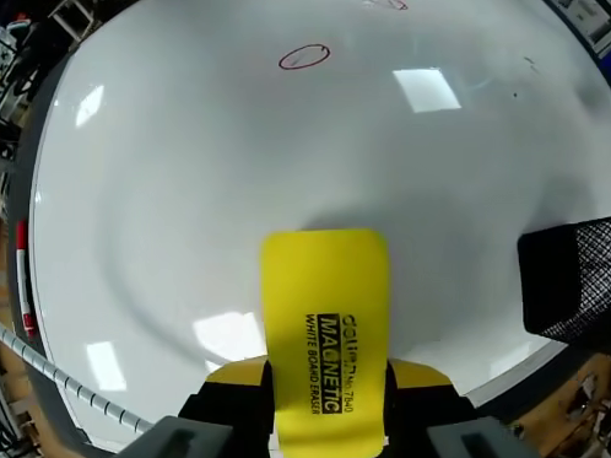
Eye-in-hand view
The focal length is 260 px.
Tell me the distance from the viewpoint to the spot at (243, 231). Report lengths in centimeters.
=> About 14.7 centimeters
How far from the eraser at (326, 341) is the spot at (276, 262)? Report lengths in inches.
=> About 1.4 inches
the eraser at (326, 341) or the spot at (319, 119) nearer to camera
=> The eraser at (326, 341)
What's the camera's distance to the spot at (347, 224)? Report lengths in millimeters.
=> About 143 millimeters
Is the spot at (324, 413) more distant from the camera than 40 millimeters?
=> Yep
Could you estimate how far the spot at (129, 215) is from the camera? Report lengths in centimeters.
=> About 15.7 centimeters
